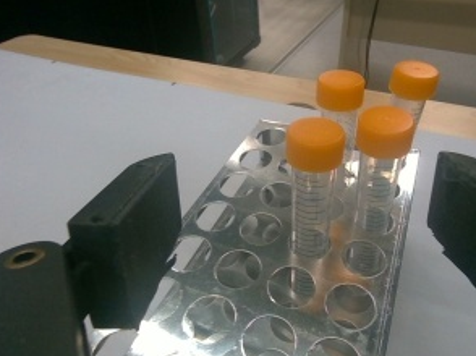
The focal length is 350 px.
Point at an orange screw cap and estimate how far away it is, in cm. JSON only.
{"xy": [340, 84], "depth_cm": 14.9}
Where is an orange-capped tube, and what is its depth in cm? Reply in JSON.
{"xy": [386, 127], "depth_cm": 12.6}
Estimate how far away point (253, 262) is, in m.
0.150
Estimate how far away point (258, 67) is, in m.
2.035
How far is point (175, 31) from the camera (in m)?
1.480
